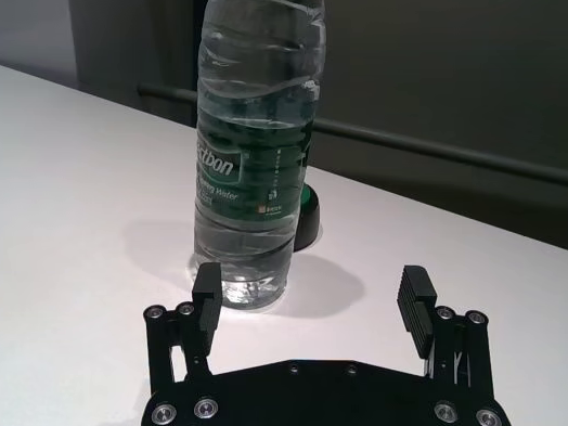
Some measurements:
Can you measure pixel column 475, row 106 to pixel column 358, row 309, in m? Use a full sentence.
Pixel column 475, row 106 and pixel column 358, row 309 are 0.646 m apart.
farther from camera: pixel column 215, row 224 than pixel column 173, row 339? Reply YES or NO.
YES.
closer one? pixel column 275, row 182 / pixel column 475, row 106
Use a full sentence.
Comparing pixel column 275, row 182 and pixel column 475, row 106, the smaller distance from the camera belongs to pixel column 275, row 182.
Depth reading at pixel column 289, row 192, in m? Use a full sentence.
Pixel column 289, row 192 appears at a camera distance of 0.235 m.
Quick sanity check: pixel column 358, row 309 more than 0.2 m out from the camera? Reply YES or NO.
YES.
